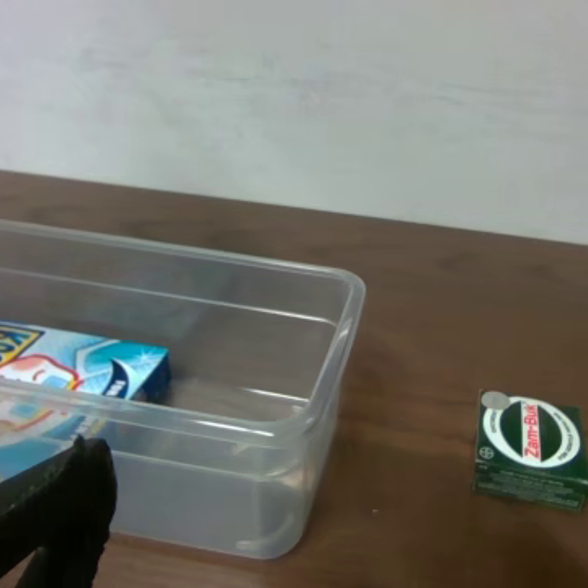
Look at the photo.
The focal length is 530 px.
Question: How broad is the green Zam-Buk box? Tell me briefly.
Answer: I'd estimate 6.1 cm.

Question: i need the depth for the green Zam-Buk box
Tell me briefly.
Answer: 29.1 cm.

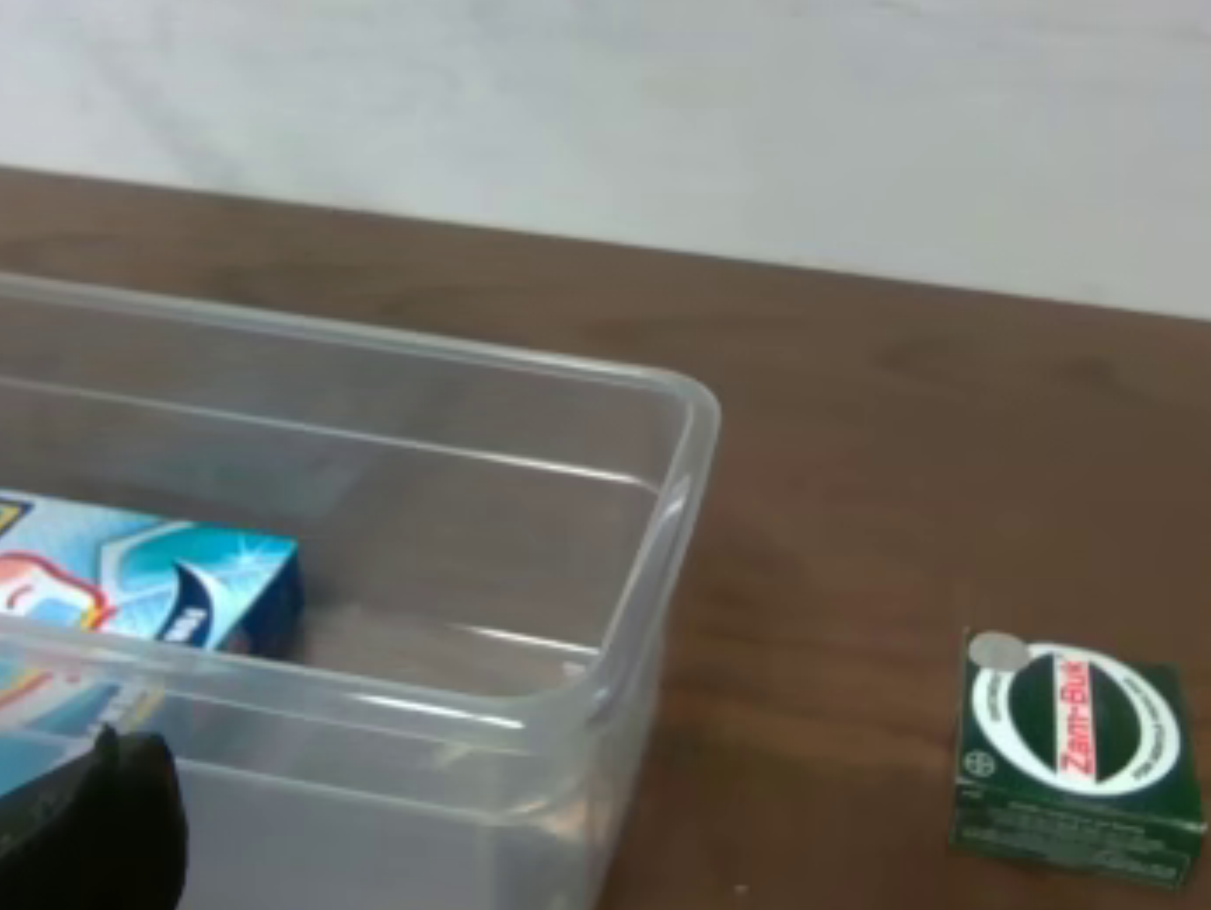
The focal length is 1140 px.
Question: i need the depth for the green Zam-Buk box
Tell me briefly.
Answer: 29.1 cm.

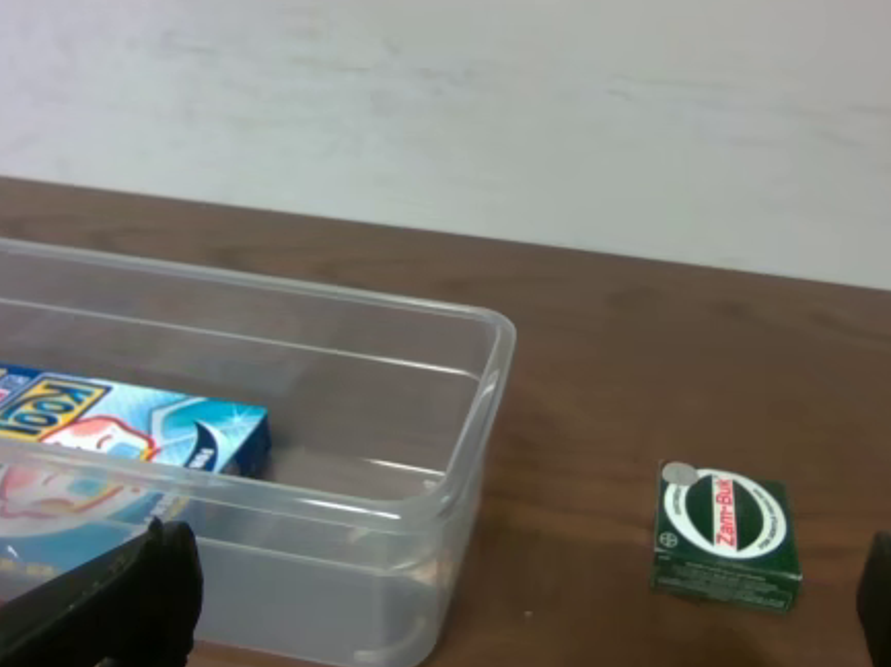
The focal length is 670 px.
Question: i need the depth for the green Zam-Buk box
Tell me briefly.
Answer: 29.1 cm.

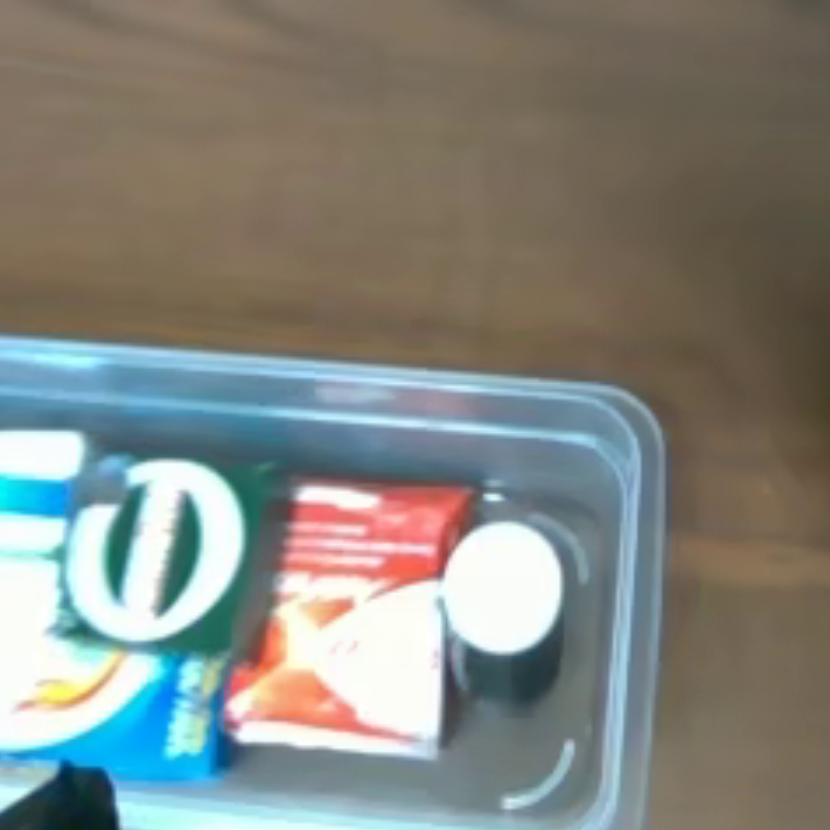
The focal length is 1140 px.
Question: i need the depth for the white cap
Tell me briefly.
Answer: 28.9 cm.

